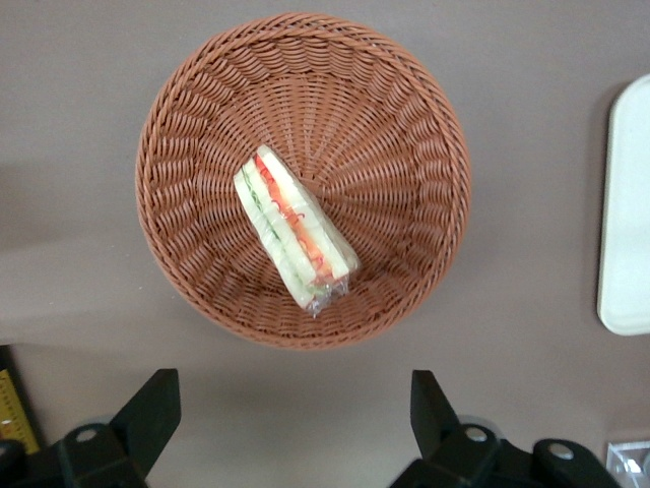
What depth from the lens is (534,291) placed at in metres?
0.427

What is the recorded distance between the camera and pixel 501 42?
355mm

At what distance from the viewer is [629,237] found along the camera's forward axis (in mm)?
407

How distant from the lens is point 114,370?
0.460 metres

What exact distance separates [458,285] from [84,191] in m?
0.401

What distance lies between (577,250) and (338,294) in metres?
0.280

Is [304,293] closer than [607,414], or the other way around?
[304,293]

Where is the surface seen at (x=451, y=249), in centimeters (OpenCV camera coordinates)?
(11.1, 0.0, 35.5)

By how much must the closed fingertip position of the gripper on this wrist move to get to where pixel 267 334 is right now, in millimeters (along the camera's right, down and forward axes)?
(-47, 31, 222)

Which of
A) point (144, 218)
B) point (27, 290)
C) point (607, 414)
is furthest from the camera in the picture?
point (607, 414)

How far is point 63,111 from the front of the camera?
1.230 feet

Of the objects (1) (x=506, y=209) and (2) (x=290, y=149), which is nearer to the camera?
(2) (x=290, y=149)

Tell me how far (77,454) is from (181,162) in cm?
31.0

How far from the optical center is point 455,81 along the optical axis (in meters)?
0.365

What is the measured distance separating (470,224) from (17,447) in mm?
383

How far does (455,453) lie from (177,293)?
0.388 metres

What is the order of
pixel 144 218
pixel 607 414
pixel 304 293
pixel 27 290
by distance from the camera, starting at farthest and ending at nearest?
pixel 607 414 > pixel 27 290 > pixel 144 218 > pixel 304 293

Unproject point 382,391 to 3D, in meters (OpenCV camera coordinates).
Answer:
(0.065, 0.169, 0.467)

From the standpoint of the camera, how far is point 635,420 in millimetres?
476

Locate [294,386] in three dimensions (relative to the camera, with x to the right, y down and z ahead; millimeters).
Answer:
(-40, 163, 466)

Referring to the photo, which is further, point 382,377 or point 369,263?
point 382,377

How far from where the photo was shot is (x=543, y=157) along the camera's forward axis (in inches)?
15.16

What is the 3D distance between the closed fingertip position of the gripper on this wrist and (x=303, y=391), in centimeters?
32.6

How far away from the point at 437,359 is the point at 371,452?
153mm

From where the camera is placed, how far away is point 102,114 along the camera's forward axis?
0.376 m

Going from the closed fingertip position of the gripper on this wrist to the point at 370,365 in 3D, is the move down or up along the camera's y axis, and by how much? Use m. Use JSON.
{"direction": "down", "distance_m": 0.082}

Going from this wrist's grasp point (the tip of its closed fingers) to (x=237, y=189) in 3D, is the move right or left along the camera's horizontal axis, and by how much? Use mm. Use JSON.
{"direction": "left", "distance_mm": 70}
